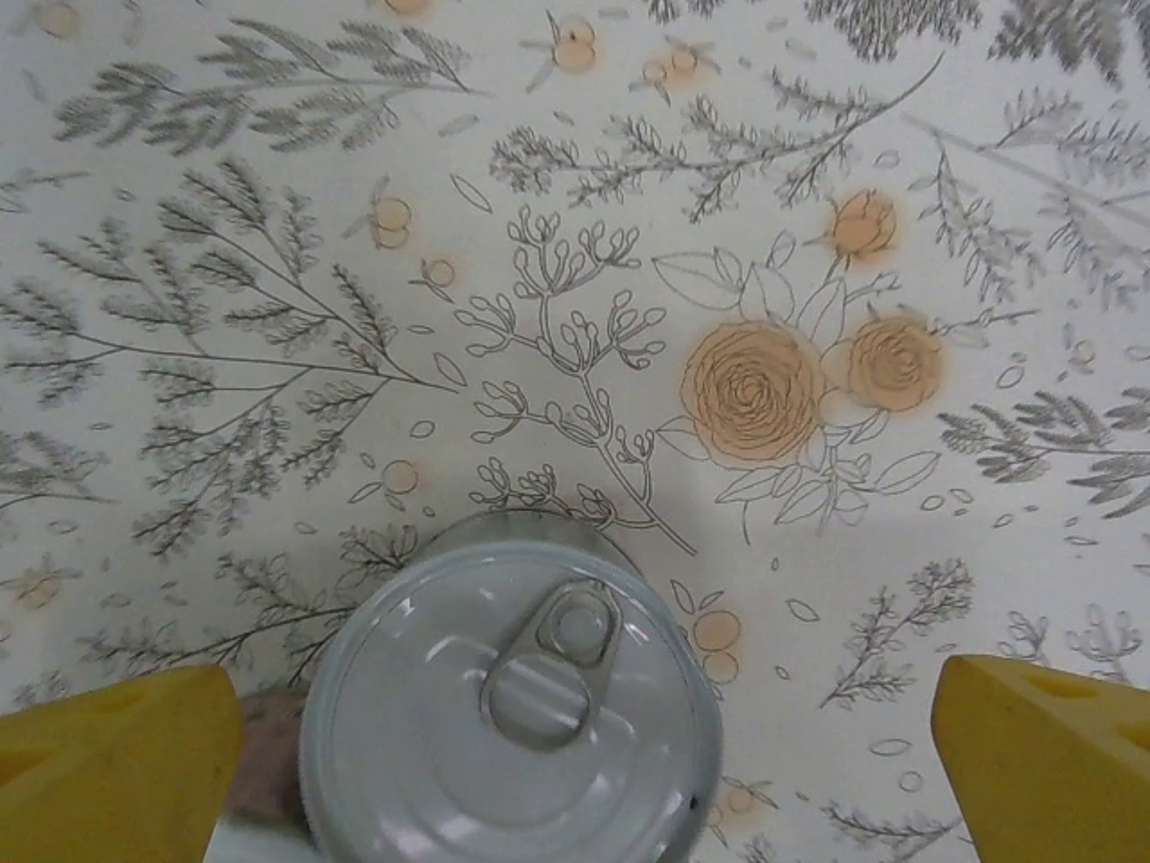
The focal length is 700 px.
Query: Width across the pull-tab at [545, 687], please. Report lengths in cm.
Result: 1.9 cm.
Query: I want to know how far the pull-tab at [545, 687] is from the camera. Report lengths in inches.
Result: 4.9 in.
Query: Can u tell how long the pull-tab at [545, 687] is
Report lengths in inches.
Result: 1.3 in.
